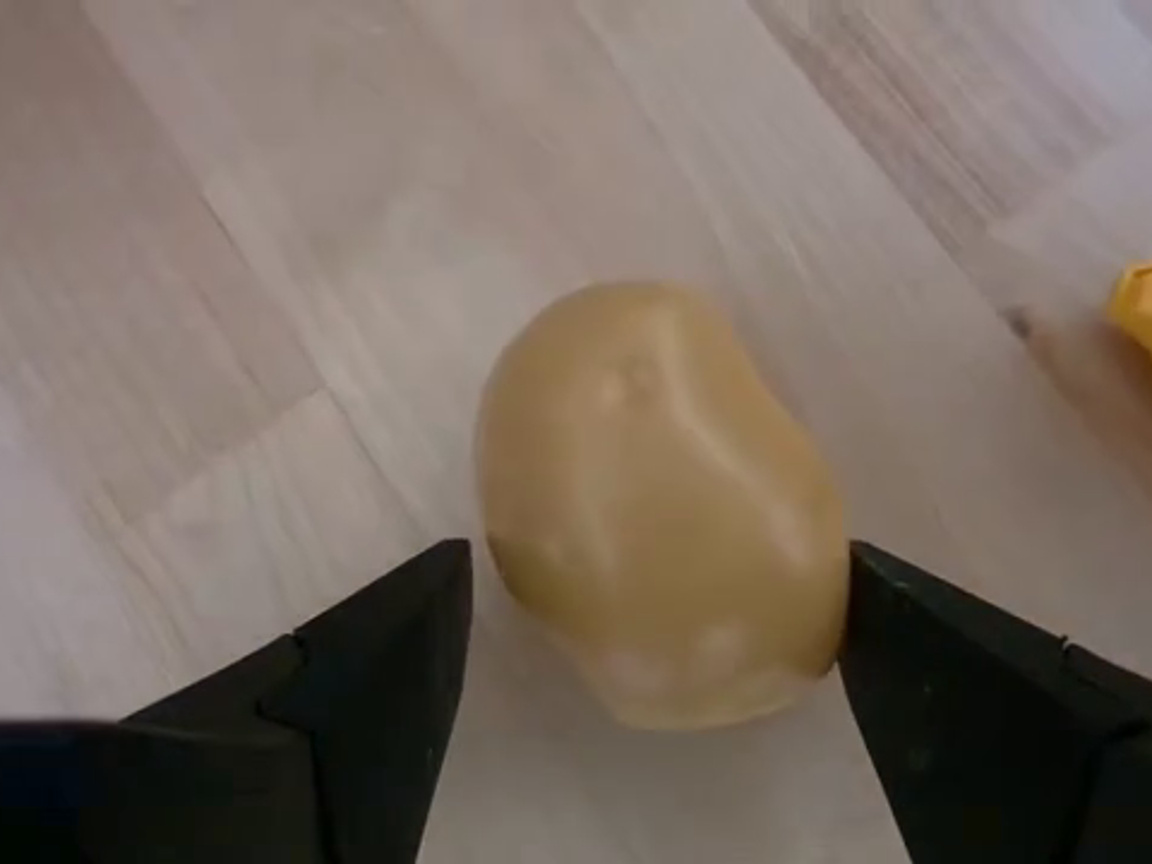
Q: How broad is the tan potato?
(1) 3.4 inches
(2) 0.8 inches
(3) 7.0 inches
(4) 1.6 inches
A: 4
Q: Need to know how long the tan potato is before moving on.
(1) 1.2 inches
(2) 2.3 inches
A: 2
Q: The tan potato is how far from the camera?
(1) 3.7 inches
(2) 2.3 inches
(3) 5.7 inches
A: 1
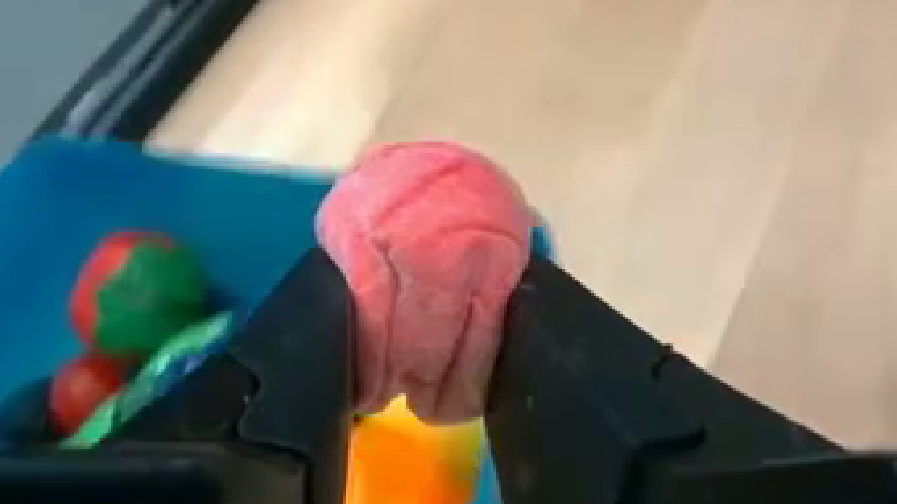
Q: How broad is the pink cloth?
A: 0.7 inches
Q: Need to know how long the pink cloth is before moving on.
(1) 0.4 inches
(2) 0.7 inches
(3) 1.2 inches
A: 3
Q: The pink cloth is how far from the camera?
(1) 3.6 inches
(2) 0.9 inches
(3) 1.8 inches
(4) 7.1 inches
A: 1
